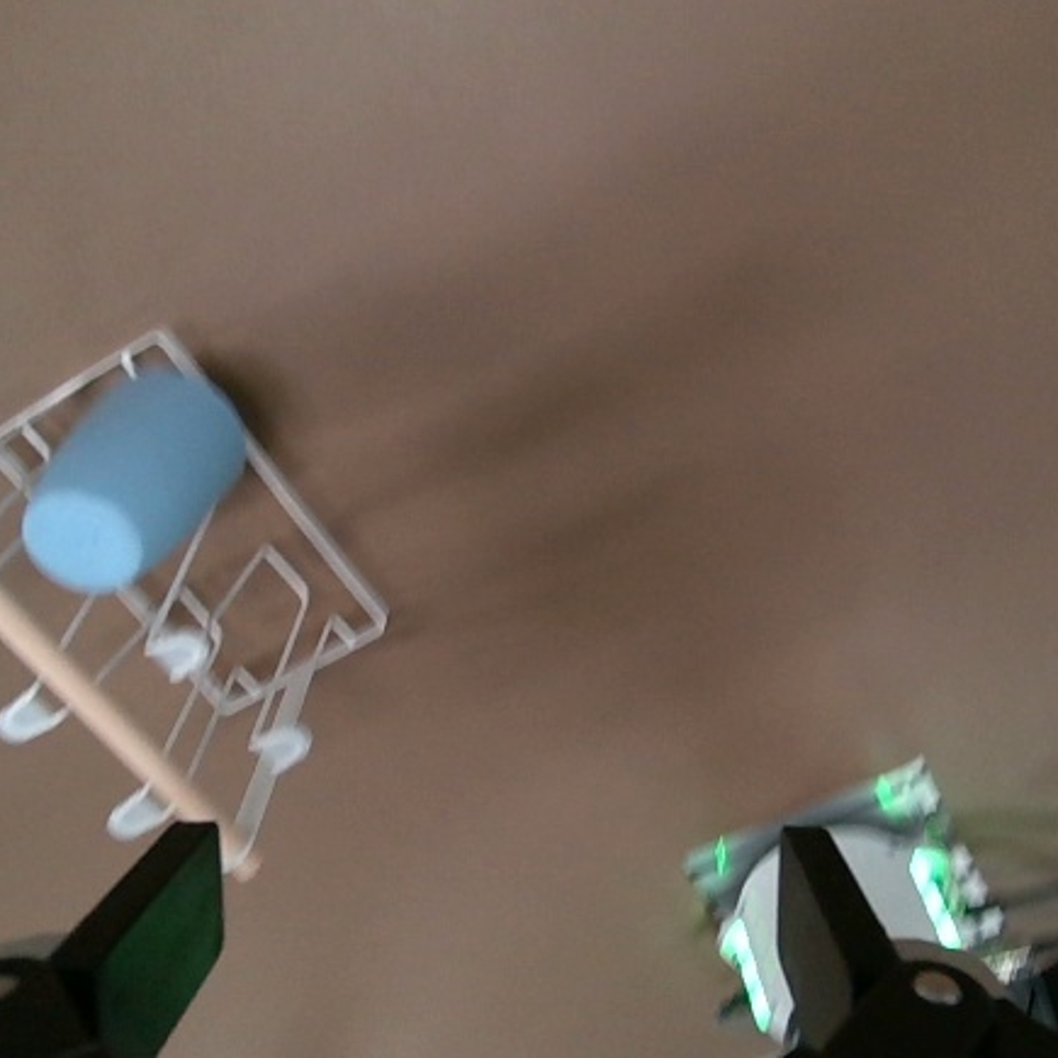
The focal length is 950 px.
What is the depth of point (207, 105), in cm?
47.6
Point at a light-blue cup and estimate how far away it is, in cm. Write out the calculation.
Pixel: (154, 456)
Endpoints: (74, 431), (191, 534)
Apparent size = sqrt((191 - 74)^2 + (534 - 431)^2) = 156 px
True size: about 7.4 cm
Distance = focal length * true size / apparent size = 950 * 7.4 / 156 = 45.1 cm
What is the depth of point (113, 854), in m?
0.696
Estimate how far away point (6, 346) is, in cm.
52.7
